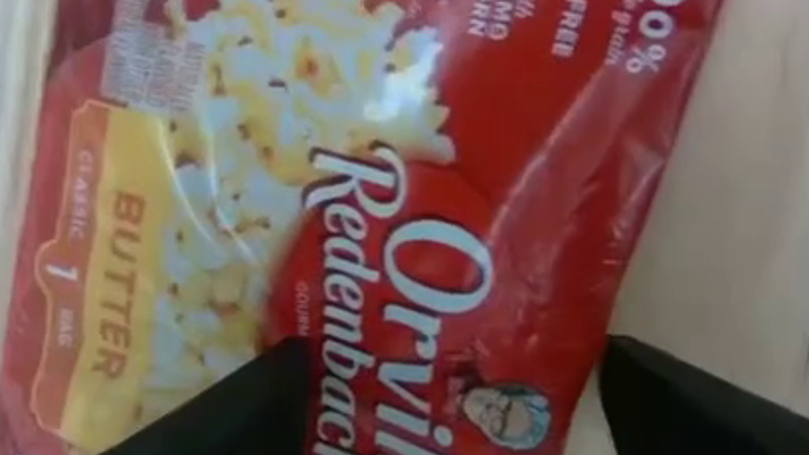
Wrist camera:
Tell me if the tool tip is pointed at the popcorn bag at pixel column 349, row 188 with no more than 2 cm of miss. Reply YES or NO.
NO

